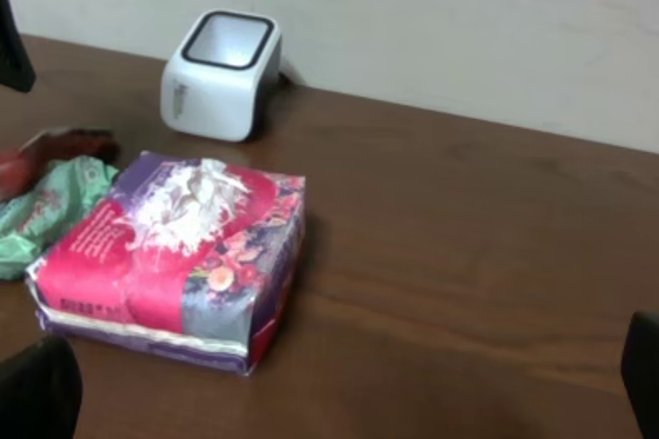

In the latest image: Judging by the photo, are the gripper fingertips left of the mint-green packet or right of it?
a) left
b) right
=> b
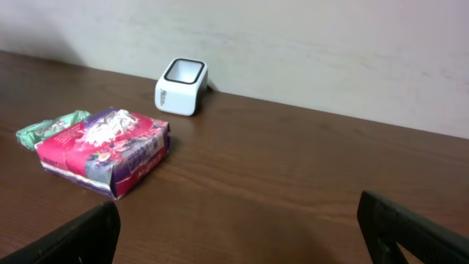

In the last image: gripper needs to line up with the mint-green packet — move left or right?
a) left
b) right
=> a
